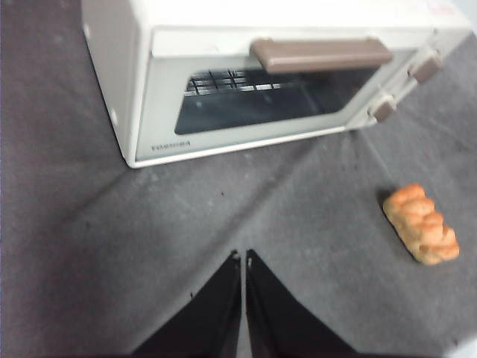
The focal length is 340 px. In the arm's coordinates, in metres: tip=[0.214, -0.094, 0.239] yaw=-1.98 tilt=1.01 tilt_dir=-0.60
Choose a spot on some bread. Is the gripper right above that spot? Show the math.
Bread: at (431, 242)
Spot straight below the gripper: (174, 346)
Error right in the image ≈ 0.294 m
Error up in the image ≈ 0.124 m
Image right, in the arm's axes = (cos(yaw), sin(yaw)) = (cos(-1.98), sin(-1.98)) = (-0.398, -0.917)
Image up, in the arm's axes = (-sin(yaw), cos(yaw)) = (0.917, -0.398)
Move = error right × image right + error up × image up = 0.294 × (-0.398, -0.917) + 0.124 × (0.917, -0.398) = (-0.003, -0.319) m
New position = tip + move = (0.214, -0.094) + (-0.003, -0.319) = (0.211, -0.413) m
Length of the move = √((-0.003)² + (-0.319)²) = 0.319 m
Lined up (within 0.02 m)? 0.319 ≥ 0.02, so no
